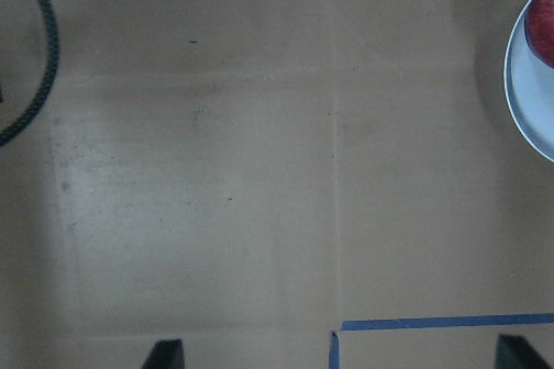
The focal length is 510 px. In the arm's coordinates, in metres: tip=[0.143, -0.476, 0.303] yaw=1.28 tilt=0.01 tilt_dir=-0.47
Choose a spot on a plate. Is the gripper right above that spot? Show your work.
Plate: pixel (536, 88)
Going straight down, the gripper lands at: (313, 191)
Offset right in the image ≈ 0.192 m
Offset up in the image ≈ 0.087 m
Image right, in the arm's axes = (cos(yaw), sin(yaw)) = (cos(1.28), sin(1.28)) = (0.287, 0.958)
Image up, in the arm's axes = (-sin(yaw), cos(yaw)) = (-0.958, 0.287)
Move = offset right × image right + offset up × image up = 0.192 × (0.287, 0.958) + 0.087 × (-0.958, 0.287) = (-0.028, 0.209) m
Target = tip + move = (0.143, -0.476) + (-0.028, 0.209) = (0.115, -0.267) m
Length of the move = √((-0.028)² + 0.209²) = 0.211 m
Lined up (within 0.02 m)? 0.211 ≥ 0.02, so no
